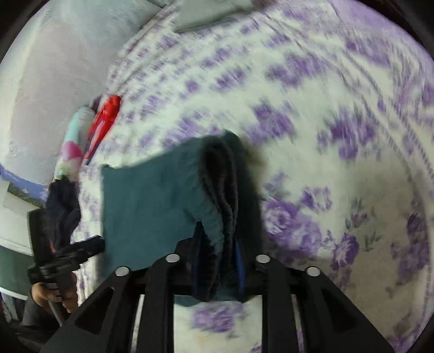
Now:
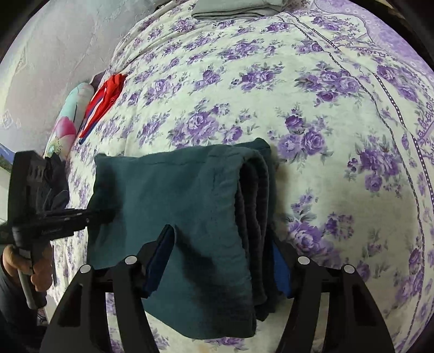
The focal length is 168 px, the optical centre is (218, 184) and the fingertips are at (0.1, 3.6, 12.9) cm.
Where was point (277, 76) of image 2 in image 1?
[249, 75]
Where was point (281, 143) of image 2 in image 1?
[252, 132]
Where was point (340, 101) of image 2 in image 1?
[306, 83]
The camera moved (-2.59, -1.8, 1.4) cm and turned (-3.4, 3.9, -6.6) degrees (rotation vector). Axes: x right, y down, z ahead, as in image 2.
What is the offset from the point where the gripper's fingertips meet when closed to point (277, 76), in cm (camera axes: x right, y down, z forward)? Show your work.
Same point in image 1: (249, 75)
Lens distortion: too large to triangulate
Depth by eye: about 15.4 cm
Right of the camera: about 6.8 cm
Down from the camera: about -12.3 cm
Offset = (right, down, depth) - fingertips = (6.8, -12.3, 15.4) - (0.1, 3.6, 12.9) = (6.7, -15.9, 2.5) cm
If I closed now, would that point be between the fingertips? no
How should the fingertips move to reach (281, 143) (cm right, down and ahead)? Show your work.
Same point in image 1: (252, 132)
Lens distortion: small
Corrected for the turn = (252, 132) rotated by (3.4, -3.9, 6.6) degrees = (247, 125)
Disparity in x = 247 - 281 = -34 px
Pixels from centre = 247 - 218 = 29 px
Depth = (focal length * move right - pixels from centre * move ahead) / disparity = (168 * (-2.59) - 29 * 1.4) / (-34) = (-435.12 - 40.6) / (-34) = -475.72 / (-34) = 14.0 cm
Right of the camera: about 5.7 cm
Down from the camera: about -3.7 cm
Offset = (right, down, depth) - fingertips = (5.7, -3.7, 14.0) - (0.1, 3.6, 12.9) = (5.6, -7.3, 1.1) cm
If I closed now, would that point be between the fingertips? no
